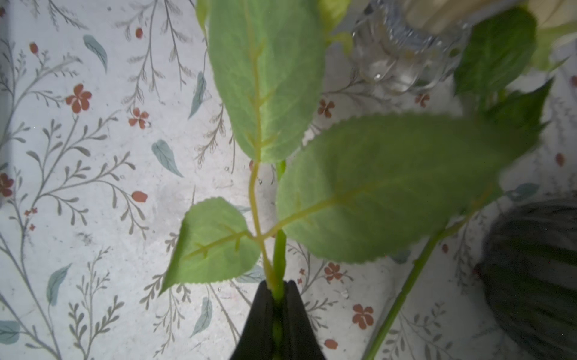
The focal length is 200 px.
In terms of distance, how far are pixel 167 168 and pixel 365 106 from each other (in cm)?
15.1

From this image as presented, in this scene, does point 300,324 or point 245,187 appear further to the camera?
point 245,187

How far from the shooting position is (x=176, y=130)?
0.485ft

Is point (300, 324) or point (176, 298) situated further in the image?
point (176, 298)

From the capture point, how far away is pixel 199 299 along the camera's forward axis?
14.2 cm

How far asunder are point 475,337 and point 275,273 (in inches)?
6.64

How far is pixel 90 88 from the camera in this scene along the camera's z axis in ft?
0.484

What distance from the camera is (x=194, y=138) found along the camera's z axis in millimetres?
148

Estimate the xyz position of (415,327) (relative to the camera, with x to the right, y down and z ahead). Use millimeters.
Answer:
(97, 102, 145)

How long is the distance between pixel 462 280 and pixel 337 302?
0.307ft

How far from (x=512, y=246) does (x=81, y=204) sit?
29.3 centimetres

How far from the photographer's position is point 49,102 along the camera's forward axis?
0.479 feet

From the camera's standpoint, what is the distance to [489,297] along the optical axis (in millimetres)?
140

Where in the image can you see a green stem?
[279, 249]

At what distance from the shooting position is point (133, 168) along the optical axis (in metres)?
0.145

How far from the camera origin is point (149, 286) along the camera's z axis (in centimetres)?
14.1

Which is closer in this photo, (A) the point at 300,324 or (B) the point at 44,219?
(A) the point at 300,324

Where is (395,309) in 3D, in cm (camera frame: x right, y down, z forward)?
(8.4, 9.0, 14.5)
